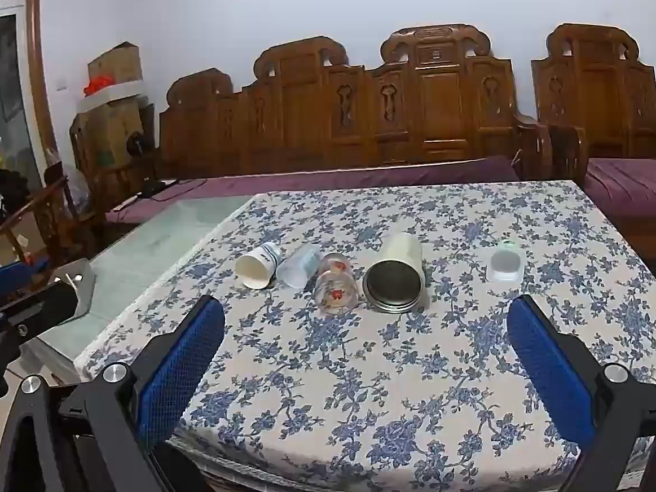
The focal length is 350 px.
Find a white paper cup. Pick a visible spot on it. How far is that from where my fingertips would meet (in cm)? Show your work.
Where the fingertips would meet: at (369, 298), depth ≈ 12.9 cm
White paper cup: at (256, 266), depth ≈ 59.7 cm
Forward = object depth - fingertip depth = 59.7 - 12.9 = 46.8 cm
Right of the fingertips ≈ -19.8 cm
Down from the fingertips ≈ 7.9 cm
Distance = sqrt(forward^2 + right^2 + down^2) = sqrt(46.8^2 + (-19.8)^2 + 7.9^2) = 51.4 cm
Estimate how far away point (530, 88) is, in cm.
147.5
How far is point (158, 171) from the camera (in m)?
2.032
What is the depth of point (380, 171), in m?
1.540
